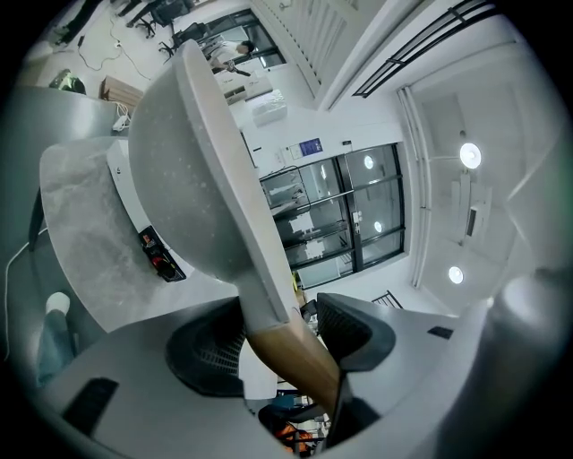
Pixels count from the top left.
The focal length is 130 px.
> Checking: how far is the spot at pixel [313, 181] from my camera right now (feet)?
9.3 ft.
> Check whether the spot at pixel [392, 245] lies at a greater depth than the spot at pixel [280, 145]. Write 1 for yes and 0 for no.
1
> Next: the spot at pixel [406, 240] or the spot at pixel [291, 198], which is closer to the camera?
The spot at pixel [291, 198].
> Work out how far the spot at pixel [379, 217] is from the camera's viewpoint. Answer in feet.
10.3 ft.
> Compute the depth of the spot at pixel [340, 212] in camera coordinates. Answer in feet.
10.1 ft.
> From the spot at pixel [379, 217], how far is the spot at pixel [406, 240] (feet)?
4.4 ft.
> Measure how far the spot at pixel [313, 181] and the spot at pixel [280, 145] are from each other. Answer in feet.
3.4 ft.
